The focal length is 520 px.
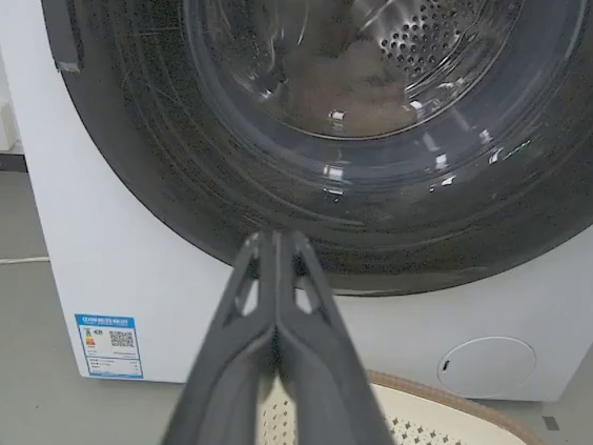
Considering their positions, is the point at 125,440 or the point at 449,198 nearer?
the point at 449,198

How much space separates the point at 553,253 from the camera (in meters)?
0.520

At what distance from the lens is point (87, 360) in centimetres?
62.1

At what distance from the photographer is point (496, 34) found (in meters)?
0.438

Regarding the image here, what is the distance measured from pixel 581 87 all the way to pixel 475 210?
0.407ft

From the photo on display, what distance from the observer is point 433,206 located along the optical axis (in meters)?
0.450

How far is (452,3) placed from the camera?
426 millimetres

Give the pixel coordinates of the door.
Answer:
(392,6)

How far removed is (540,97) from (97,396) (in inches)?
23.82

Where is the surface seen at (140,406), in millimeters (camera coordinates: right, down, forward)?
(-197, 232, 643)

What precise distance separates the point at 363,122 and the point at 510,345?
319 mm

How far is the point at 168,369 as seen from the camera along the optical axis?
2.063 ft

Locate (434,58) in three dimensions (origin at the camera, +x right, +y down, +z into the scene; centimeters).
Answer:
(12.1, -14.4, 45.1)

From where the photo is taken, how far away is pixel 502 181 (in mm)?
431

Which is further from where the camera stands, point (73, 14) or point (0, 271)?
point (0, 271)

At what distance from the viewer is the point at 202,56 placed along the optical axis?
1.411ft

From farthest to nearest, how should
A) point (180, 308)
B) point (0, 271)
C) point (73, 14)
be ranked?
point (0, 271)
point (180, 308)
point (73, 14)

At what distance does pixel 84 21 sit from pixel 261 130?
0.176 meters
